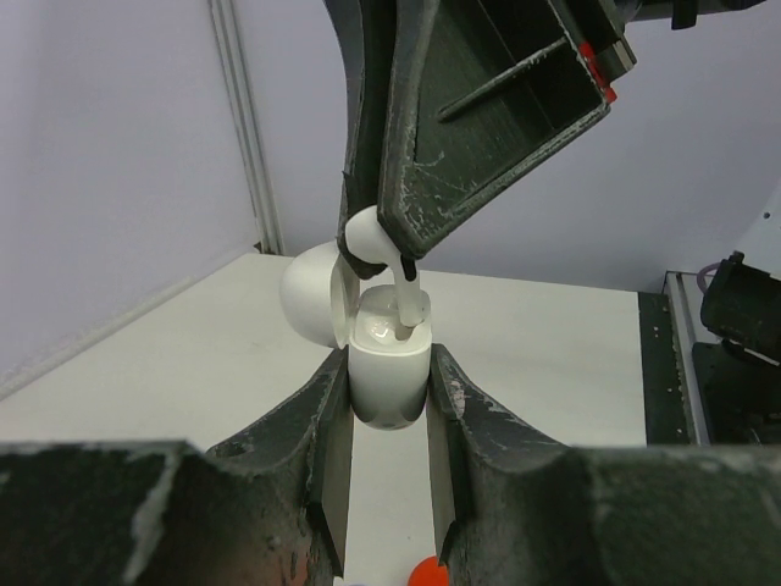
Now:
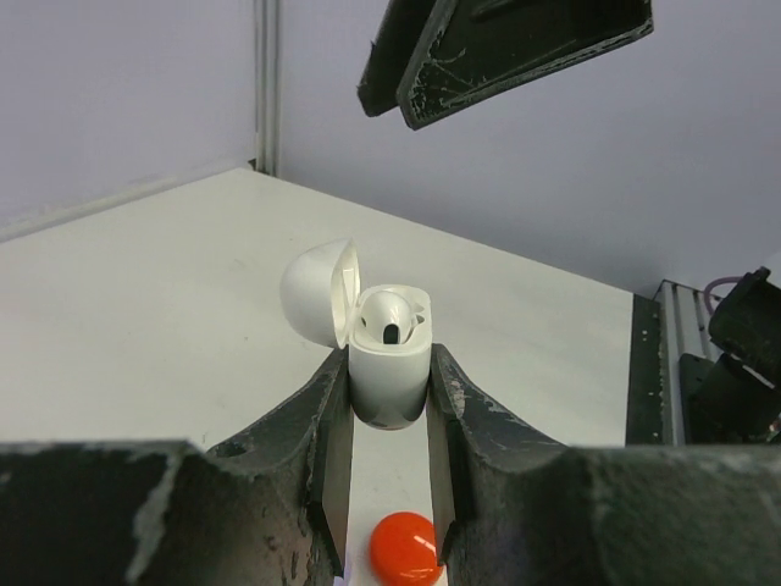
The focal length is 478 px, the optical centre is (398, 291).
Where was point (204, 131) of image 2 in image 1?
[207, 229]
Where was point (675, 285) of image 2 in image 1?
[679, 274]
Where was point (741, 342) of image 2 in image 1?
[735, 327]
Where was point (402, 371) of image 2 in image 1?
moved
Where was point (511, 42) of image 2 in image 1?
moved
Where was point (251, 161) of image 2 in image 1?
[257, 245]
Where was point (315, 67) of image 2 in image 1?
[295, 150]
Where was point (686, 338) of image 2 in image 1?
[696, 327]
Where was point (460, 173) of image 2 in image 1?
hidden
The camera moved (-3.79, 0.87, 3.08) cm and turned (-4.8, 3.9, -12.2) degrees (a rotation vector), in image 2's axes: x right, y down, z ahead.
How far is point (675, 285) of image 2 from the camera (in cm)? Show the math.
Match in image 1: (679, 274)
Lens distortion: small
Corrected for the turn = (679, 274) rotated by (4.8, -3.9, 12.2) degrees = (639, 290)
Shift in x = 639 - 675 = -36 px
Pixels from centre = 639 - 398 = 241 px
Depth = (focal length * move right - pixels from centre * move ahead) / shift = (478 * (-3.79) - 241 * 3.08) / (-36) = (-1811.62 - 742.28) / (-36) = -2553.9 / (-36) = 70.9 cm
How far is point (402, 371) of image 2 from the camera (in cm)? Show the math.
Match in image 1: it moved, so can't triangulate
Estimated depth ≈ 10.9 cm
